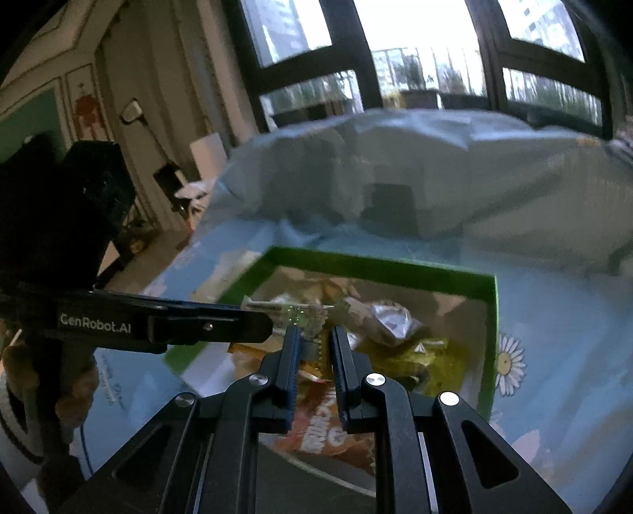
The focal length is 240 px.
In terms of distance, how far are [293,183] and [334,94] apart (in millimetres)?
811

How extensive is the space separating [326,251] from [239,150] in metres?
0.596

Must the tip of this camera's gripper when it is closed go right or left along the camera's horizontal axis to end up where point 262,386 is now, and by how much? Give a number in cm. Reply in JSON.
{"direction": "left", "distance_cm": 1.9}

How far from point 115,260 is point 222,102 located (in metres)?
1.597

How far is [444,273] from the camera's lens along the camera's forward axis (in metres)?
0.215

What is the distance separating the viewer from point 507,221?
302 mm

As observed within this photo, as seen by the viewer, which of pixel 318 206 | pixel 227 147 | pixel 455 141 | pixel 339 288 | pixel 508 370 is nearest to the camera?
pixel 508 370

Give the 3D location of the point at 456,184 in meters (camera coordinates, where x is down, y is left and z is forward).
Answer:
(-0.147, -0.242, 0.350)

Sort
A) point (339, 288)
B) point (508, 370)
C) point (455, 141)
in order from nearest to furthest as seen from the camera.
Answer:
1. point (508, 370)
2. point (339, 288)
3. point (455, 141)

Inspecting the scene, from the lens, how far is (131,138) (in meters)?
1.402

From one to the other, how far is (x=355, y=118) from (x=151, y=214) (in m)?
2.252

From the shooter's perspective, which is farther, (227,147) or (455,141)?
(227,147)

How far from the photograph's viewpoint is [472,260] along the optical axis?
29.9 cm

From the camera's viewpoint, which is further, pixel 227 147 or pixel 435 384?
pixel 227 147

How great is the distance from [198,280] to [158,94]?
151.6 cm

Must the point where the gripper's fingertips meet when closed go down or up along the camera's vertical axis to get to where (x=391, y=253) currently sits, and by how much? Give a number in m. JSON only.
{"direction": "up", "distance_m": 0.062}

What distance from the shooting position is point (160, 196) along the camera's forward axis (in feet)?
5.619

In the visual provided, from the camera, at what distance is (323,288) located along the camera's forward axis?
286 mm

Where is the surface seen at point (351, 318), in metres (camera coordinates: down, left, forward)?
(0.046, -0.035, 0.227)

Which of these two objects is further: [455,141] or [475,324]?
[455,141]

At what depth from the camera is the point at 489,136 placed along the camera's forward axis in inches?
11.63

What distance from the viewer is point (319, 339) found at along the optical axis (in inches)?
4.93

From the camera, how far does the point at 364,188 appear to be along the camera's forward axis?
1.478 feet

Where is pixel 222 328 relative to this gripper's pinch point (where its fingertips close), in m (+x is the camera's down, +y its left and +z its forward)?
(-0.006, 0.049, -0.011)

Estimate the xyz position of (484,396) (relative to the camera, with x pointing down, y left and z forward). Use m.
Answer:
(0.086, -0.115, 0.120)

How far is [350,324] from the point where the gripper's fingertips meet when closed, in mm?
105

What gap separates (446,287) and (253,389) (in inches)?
8.47
